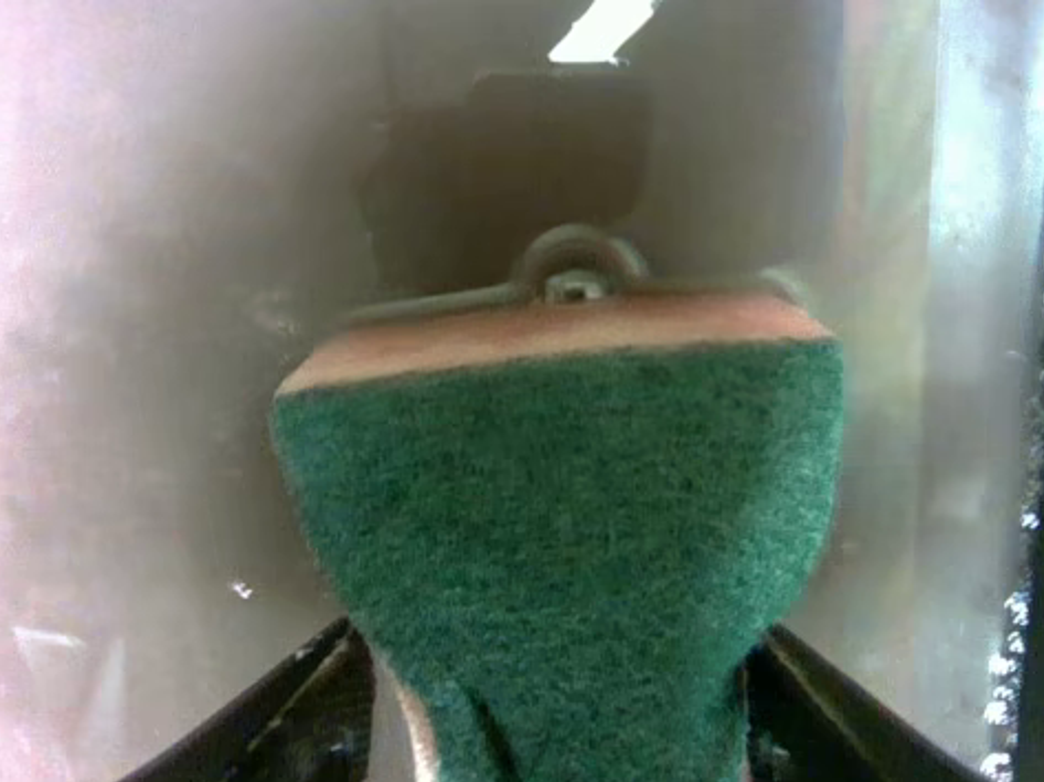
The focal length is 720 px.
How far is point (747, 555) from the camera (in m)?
0.072
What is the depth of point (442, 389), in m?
0.067
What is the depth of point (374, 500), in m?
0.069
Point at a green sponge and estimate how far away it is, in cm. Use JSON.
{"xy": [563, 506], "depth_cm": 6.9}
